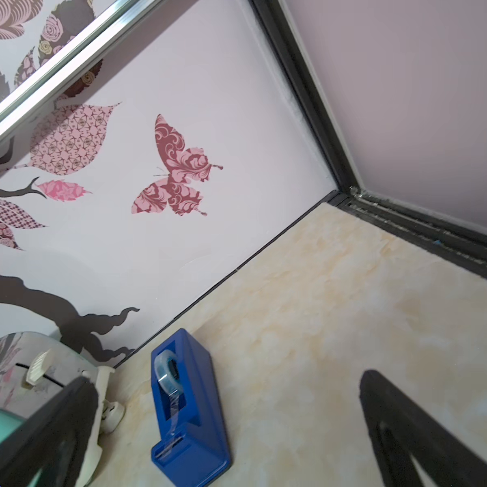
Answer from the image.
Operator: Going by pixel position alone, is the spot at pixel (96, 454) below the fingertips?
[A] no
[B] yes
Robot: B
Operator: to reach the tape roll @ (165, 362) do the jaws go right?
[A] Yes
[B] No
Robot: B
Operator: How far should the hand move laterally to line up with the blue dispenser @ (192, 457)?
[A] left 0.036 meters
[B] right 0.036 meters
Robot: A
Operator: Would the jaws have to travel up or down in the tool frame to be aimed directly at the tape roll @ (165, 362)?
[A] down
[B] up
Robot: A
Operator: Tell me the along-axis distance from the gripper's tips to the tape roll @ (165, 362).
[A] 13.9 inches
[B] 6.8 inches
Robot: B
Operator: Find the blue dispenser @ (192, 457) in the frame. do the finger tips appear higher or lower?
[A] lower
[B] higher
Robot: B
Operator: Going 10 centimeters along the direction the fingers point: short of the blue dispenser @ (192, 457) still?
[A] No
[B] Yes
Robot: A
